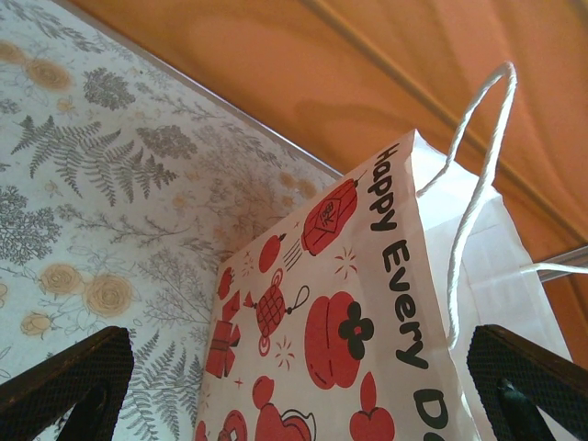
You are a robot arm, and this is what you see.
What's the distance between the gripper's fingertips and the bag at (x=329, y=348) in cm? A rough figure will do. Return JSON. Answer: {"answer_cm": 13}
